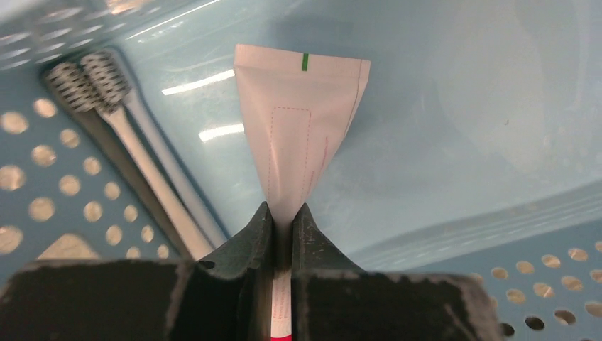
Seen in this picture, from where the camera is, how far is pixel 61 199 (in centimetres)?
11.8

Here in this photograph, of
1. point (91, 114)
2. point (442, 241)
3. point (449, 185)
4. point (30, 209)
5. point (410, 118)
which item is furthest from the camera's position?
point (442, 241)

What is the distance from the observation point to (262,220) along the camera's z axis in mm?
113

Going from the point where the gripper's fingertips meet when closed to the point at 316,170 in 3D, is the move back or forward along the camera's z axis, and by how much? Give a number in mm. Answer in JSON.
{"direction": "back", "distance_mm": 32}

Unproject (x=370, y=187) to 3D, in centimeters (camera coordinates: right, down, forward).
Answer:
(4.0, 0.9, 17.5)

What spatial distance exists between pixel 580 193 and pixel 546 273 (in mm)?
52

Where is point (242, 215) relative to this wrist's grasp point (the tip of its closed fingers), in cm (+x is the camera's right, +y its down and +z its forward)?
(-2.8, 0.8, 3.2)

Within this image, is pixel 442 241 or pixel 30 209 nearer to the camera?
pixel 30 209

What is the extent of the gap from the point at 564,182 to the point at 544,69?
2.91 inches

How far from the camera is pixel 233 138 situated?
0.156 m

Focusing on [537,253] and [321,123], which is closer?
[321,123]

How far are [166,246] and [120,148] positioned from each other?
60 millimetres

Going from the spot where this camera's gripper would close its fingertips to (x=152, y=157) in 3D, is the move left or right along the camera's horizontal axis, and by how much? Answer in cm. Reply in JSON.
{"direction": "left", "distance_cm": 6.9}

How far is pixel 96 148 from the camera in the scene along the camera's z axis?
0.138 metres

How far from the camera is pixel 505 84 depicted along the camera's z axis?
146mm

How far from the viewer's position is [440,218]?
0.187m

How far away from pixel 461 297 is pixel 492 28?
0.144 meters

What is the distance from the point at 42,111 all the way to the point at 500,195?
231 mm

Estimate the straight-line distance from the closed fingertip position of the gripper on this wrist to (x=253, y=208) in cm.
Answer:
3.6

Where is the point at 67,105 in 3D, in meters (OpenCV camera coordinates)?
(-0.097, -0.028, 0.126)

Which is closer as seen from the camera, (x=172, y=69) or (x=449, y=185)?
(x=172, y=69)

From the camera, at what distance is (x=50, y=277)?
0.108 ft

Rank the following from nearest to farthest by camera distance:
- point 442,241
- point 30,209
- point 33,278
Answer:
1. point 33,278
2. point 30,209
3. point 442,241

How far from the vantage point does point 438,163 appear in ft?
0.550

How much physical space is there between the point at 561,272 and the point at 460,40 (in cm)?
14.8

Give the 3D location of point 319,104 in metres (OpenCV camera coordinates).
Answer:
(0.007, -0.025, 0.112)

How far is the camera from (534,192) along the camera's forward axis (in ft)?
0.587
